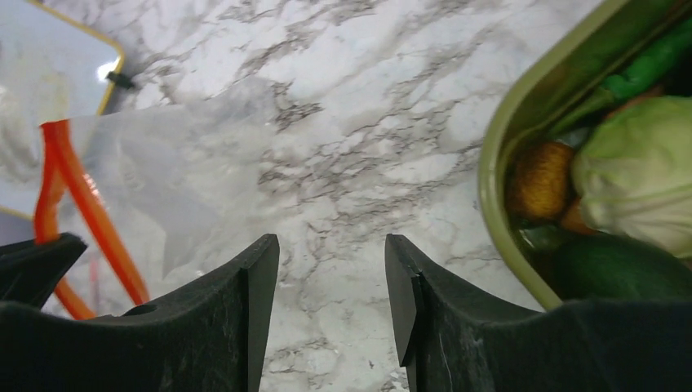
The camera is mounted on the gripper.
> If I'm looking through this camera, how far away is pixel <255, 374>?
(A) 111 millimetres
(B) 28 millimetres
(C) 56 millimetres
(D) 222 millimetres
(A)
> If I'm looking through this camera, how far away is pixel <132, 188>?
(A) 520 millimetres
(B) 246 millimetres
(C) 2321 millimetres
(D) 1098 millimetres
(A)
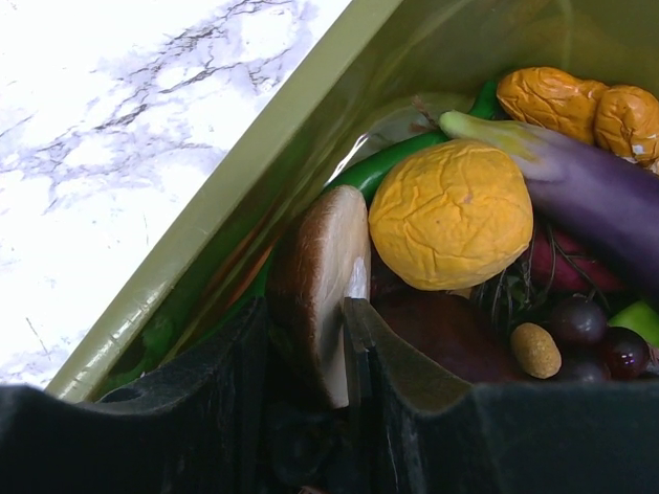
> If I'm looking through this camera, how far away is pixel <147, 46>?
(A) 251 millimetres
(B) 125 millimetres
(A)
> If I'm looking through this camera, how far away is pixel <197, 46>?
(A) 254 millimetres
(B) 80 millimetres
(C) 143 millimetres
(A)
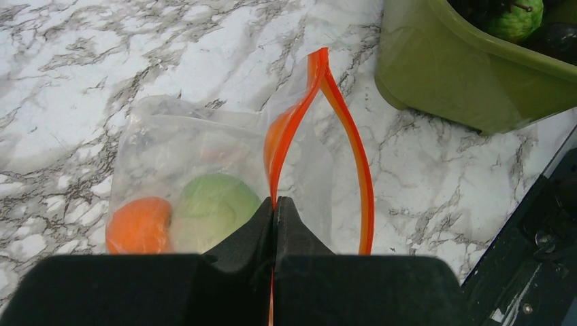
> If I'm looking through this camera, how far away is pixel <355, 250>?
(A) 356 millimetres
(B) 668 millimetres
(C) 1254 millimetres
(D) 2353 millimetres
(A)
> If I'm looking through this camera, how far away is pixel <35, 182>?
(A) 198 millimetres
(B) 311 millimetres
(B)
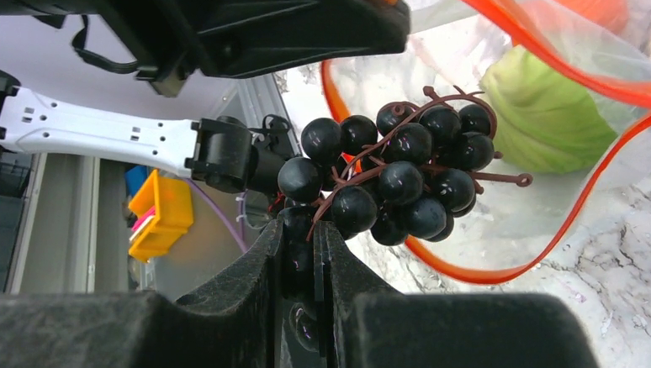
> If I'm looking through this camera, how far away is pixel <82, 277>?
(A) 1875 millimetres
(B) 4110 millimetres
(A)
> If I'm looking through this camera, how far away is pixel <304, 243>?
(A) 123 millimetres
(B) 50 millimetres
(C) 79 millimetres
(A)
